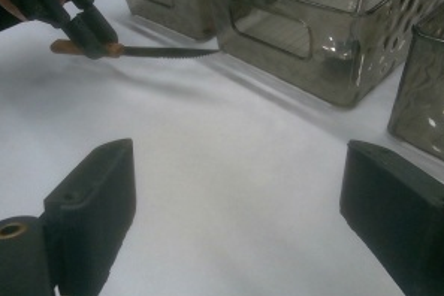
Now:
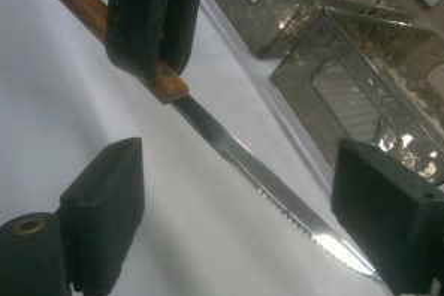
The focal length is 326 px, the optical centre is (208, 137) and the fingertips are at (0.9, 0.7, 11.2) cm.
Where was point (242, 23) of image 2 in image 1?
[180, 24]
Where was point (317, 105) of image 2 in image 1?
[256, 46]
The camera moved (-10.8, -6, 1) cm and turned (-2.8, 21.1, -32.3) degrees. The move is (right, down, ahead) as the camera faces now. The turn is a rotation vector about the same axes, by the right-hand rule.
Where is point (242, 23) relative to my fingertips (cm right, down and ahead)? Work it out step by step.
Same point in image 1: (180, 24)
Lens distortion: small
Without the rotation = (180, 24) rotated by (2.8, -21.1, 32.3) degrees = (133, -34)
Shift in x = 133 - 242 = -109 px
Pixels from centre = 133 - 208 = -75 px
Depth = (focal length * move right - pixels from centre * move ahead) / shift = (326 * (-10.8) - (-75) * 1) / (-109) = (-3520.8 - (-75)) / (-109) = -3445.8 / (-109) = 31.6 cm
Right of the camera = (x - centre x) * depth / focal length = (242 - 208) * 31.6 / 326 = 3.3 cm
Down from the camera = (y - centre y) * depth / focal length = (23 - 137) * 31.6 / 326 = -11.1 cm
From the fingertips = (right, down, depth) - fingertips = (3.3, -11.1, 31.6) - (0.9, 0.7, 11.2) = (2.4, -11.8, 20.4) cm
Between the fingers? no
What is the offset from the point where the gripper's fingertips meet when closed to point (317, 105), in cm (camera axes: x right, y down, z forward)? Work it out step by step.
Same point in image 1: (256, 46)
Lens distortion: small
Without the rotation = (256, 46) rotated by (2.8, -21.1, 32.3) degrees = (187, 37)
Shift in x = 187 - 317 = -130 px
Pixels from centre = 187 - 208 = -21 px
Depth = (focal length * move right - pixels from centre * move ahead) / shift = (326 * (-10.8) - (-21) * 1) / (-130) = (-3520.8 - (-21)) / (-130) = -3499.8 / (-130) = 26.9 cm
Right of the camera = (x - centre x) * depth / focal length = (317 - 208) * 26.9 / 326 = 9.0 cm
Down from the camera = (y - centre y) * depth / focal length = (105 - 137) * 26.9 / 326 = -2.6 cm
From the fingertips = (right, down, depth) - fingertips = (9.0, -2.6, 26.9) - (0.9, 0.7, 11.2) = (8.1, -3.3, 15.7) cm
Between the fingers? no
